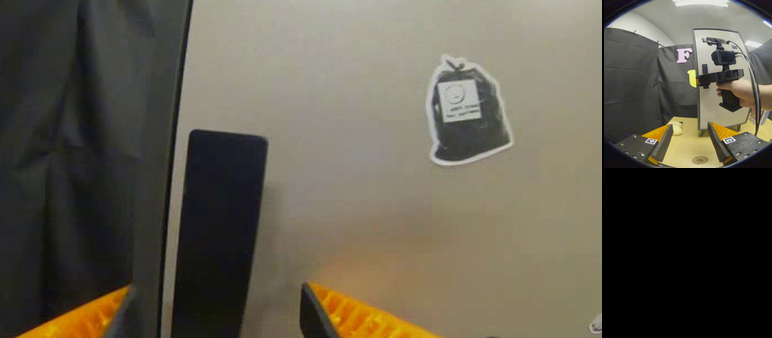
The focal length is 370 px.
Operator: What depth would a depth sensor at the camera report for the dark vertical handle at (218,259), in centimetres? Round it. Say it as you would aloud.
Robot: Fourteen centimetres.
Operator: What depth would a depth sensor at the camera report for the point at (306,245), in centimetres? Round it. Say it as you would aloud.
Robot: Sixteen centimetres.
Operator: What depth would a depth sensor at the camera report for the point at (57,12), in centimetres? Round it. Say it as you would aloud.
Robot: Forty-one centimetres.
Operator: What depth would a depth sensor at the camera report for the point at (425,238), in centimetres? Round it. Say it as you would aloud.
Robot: Sixteen centimetres.
